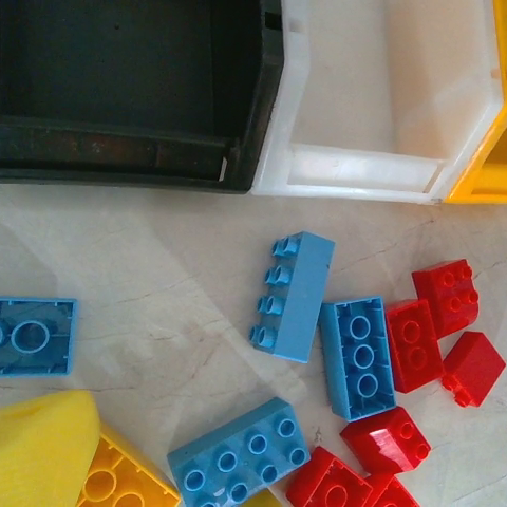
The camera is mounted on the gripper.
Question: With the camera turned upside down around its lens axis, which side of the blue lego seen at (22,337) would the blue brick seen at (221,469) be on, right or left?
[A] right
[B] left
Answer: B

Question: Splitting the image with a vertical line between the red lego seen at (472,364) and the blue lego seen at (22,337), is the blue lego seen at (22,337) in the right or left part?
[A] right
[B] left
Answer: B

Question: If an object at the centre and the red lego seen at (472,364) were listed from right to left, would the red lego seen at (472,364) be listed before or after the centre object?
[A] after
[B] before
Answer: B

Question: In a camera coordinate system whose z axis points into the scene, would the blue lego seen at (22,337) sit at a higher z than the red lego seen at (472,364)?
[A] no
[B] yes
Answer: A

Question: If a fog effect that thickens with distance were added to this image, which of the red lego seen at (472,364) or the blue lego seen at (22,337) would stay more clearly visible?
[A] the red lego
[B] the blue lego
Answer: B

